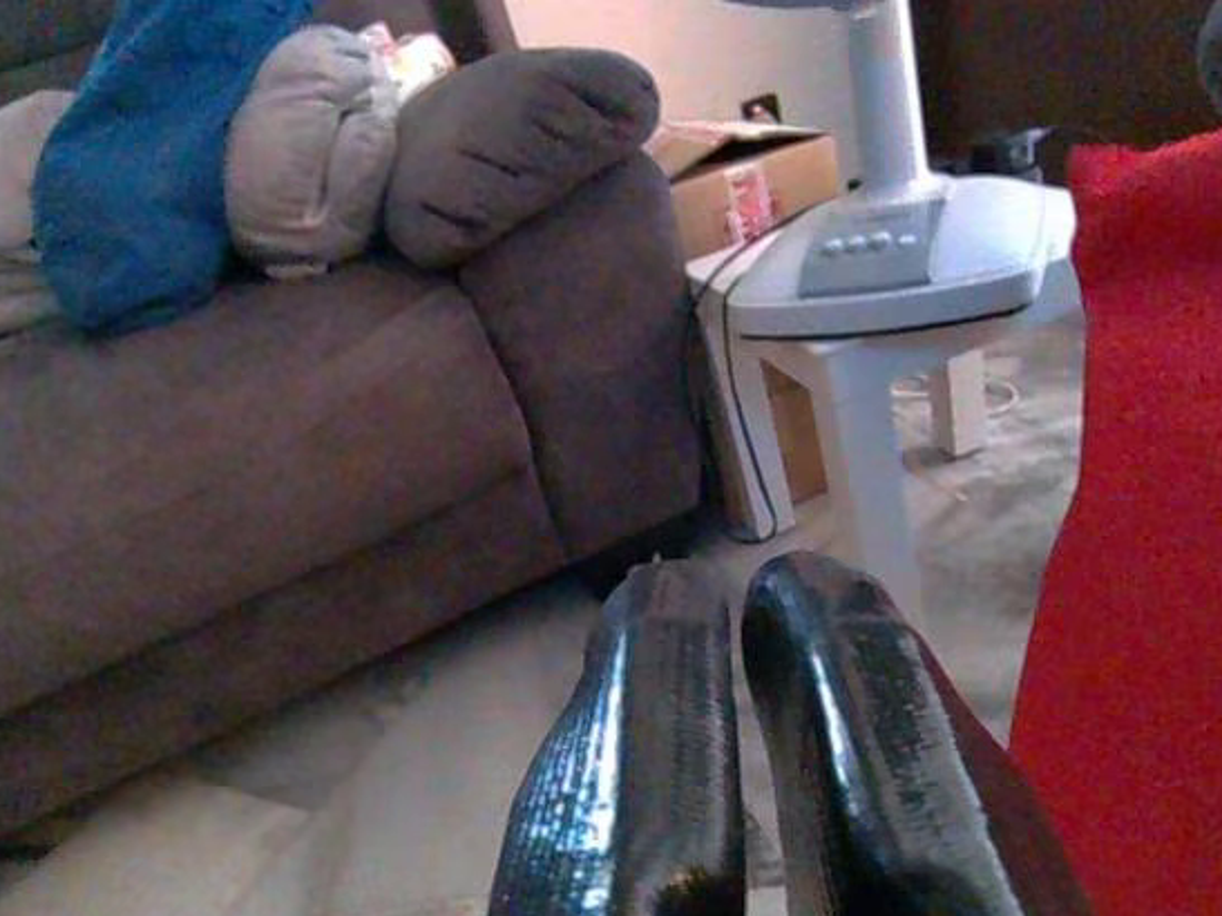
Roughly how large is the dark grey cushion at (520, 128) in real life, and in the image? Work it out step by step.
Actual size ~ 25.9 cm
Edges: (386, 213), (626, 61)
Size in the image = sqrt((626 - 386)**2 + (213 - 61)**2) = 284 px
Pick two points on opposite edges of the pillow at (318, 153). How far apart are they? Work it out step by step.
Actual size ~ 14.7 cm
Edges: (230, 133), (388, 170)
Size in the image = sqrt((388 - 230)**2 + (170 - 133)**2) = 162 px
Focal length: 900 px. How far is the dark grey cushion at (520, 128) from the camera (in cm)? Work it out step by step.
Distance from the camera = focal length * actual size / size in the image = 900 * 25.9 / 284 = 82.1 cm
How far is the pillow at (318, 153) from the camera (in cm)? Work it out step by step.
Distance from the camera = focal length * actual size / size in the image = 900 * 14.7 / 162 = 81.7 cm
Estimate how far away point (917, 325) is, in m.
0.655
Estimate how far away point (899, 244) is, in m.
0.670
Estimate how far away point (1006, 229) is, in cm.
67.8
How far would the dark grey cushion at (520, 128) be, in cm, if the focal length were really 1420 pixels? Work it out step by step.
Distance from the camera = focal length * actual size / size in the image = 1420 * 25.9 / 284 = 129.5 cm
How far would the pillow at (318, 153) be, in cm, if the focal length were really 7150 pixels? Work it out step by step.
Distance from the camera = focal length * actual size / size in the image = 7150 * 14.7 / 162 = 648.8 cm
